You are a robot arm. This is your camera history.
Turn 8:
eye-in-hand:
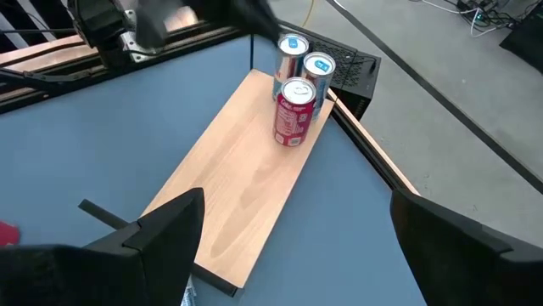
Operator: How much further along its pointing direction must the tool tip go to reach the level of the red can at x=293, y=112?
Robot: 33.4 cm
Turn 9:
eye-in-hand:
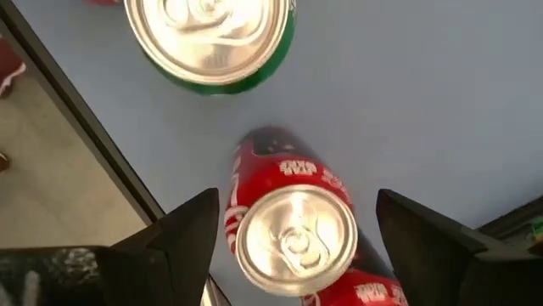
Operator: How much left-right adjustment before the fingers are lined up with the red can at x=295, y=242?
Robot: left: 0.2 cm
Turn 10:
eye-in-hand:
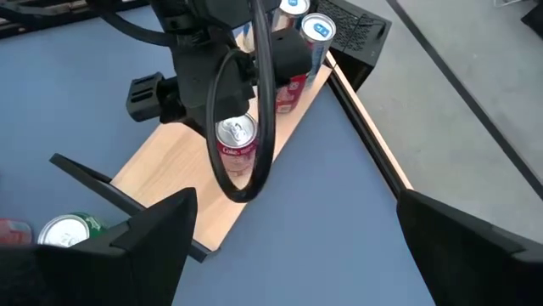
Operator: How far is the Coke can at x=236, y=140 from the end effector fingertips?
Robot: 25.3 cm
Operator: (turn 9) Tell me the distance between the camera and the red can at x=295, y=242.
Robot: 11.5 cm
